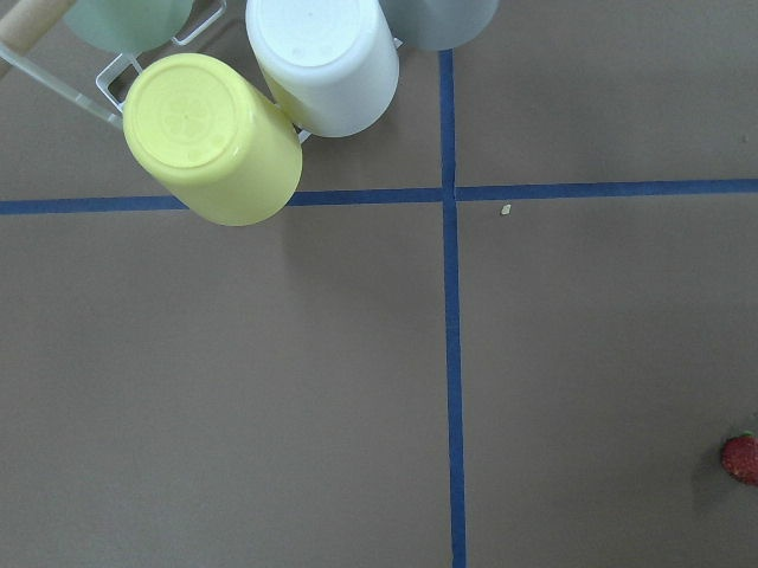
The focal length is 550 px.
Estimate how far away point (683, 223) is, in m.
0.379
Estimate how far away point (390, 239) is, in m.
0.385
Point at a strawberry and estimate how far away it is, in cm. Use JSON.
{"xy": [738, 450], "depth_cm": 35.7}
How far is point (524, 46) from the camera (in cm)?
38.3
